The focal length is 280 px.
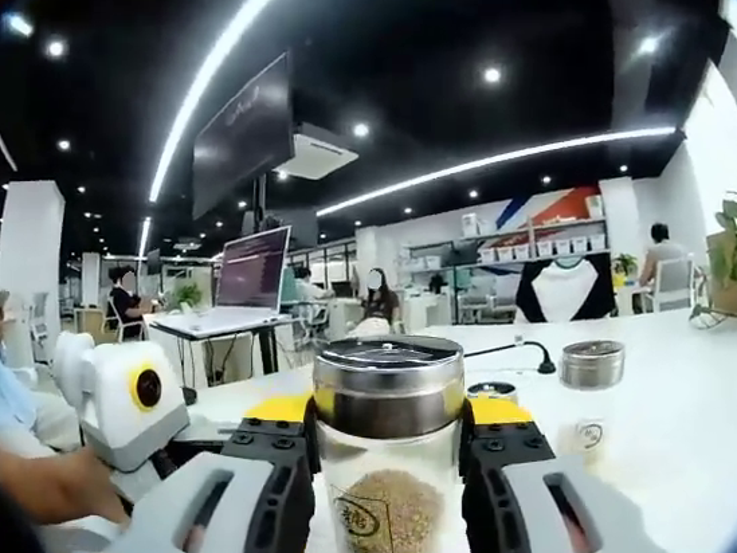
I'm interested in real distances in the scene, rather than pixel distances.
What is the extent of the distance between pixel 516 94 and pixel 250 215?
2.965 metres

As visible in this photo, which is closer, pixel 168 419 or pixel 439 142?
pixel 168 419

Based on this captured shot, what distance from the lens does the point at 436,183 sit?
488.2 cm

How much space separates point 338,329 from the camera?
403.4 centimetres

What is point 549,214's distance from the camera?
14.041 ft

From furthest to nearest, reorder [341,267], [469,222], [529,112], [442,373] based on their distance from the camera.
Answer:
[341,267]
[469,222]
[529,112]
[442,373]

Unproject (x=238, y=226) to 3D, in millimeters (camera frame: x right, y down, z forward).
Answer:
(-2575, -970, 5115)

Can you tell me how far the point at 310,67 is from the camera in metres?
2.053

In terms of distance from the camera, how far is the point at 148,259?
3321mm

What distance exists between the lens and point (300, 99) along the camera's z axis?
2.502m

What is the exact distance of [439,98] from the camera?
2.563 m

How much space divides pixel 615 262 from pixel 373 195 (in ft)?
12.504

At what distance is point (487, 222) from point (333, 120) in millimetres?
3590

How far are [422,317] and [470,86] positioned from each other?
2.853 metres

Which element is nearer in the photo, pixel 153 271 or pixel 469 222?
pixel 153 271

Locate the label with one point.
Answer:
(361, 516)

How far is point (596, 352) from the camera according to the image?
0.487 feet

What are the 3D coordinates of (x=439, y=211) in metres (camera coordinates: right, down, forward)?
(1.435, -1.325, 5.531)
